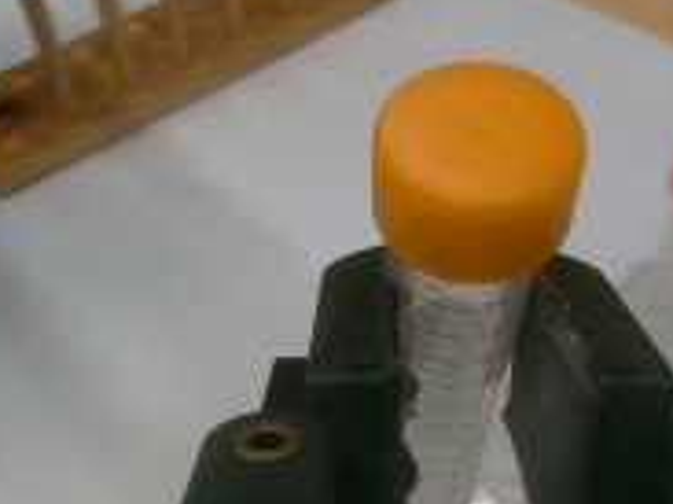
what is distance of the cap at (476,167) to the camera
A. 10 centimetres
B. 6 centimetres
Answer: B. 6 centimetres
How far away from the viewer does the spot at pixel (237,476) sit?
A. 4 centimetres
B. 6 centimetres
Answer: B. 6 centimetres
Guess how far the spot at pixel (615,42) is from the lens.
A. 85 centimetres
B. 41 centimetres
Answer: B. 41 centimetres
